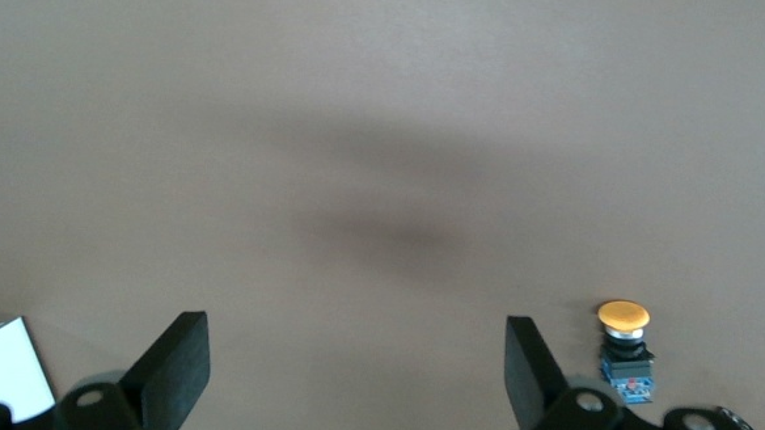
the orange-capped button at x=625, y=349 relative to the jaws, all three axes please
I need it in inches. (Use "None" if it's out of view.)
right: 8.1, down: 5.5 and forward: 9.4
